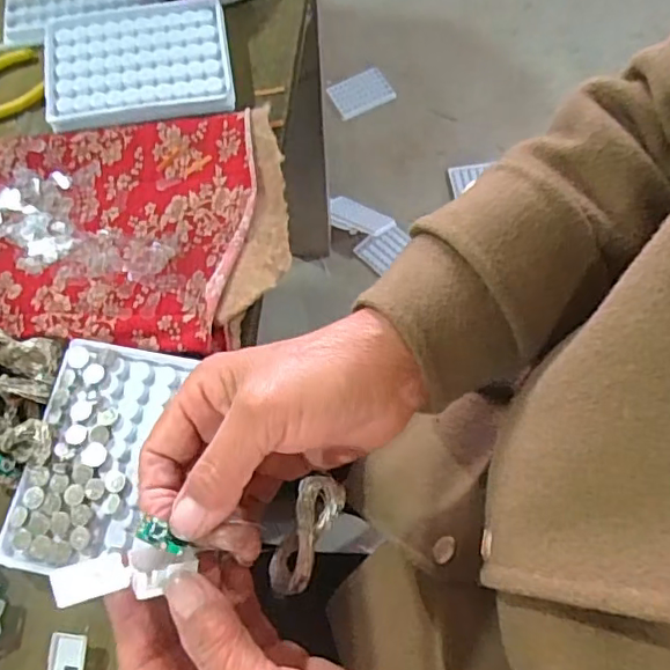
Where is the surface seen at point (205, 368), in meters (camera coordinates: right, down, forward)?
(-0.056, 0.015, 0.277)

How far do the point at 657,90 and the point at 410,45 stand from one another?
1218mm

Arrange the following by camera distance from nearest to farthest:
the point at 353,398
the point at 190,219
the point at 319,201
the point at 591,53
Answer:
the point at 353,398 < the point at 190,219 < the point at 319,201 < the point at 591,53

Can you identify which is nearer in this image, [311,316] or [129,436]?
[129,436]

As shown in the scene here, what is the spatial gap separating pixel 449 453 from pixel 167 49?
1.114ft

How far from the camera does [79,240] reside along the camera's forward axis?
0.409 m

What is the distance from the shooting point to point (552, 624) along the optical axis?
23.6 centimetres

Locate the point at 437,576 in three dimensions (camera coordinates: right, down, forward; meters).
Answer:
(0.057, 0.135, 0.364)

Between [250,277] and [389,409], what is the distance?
0.152 meters

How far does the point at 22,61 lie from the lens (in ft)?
1.570

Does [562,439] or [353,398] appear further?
[353,398]

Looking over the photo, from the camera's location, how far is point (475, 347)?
0.289m

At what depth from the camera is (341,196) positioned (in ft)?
3.989

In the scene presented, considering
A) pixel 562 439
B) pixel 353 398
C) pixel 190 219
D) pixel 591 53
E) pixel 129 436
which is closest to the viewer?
pixel 562 439

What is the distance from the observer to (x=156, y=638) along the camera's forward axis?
0.835 feet

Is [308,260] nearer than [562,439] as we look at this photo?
No

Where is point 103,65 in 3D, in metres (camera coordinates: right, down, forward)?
(-0.163, -0.190, 0.446)

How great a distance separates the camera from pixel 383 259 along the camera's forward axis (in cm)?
118.4

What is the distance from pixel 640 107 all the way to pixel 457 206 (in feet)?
0.321

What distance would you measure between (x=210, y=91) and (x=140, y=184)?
0.081 m

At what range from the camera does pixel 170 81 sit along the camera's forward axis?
0.445 m

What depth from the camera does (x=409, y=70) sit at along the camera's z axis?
1378 millimetres

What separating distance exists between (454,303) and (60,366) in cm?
23.3
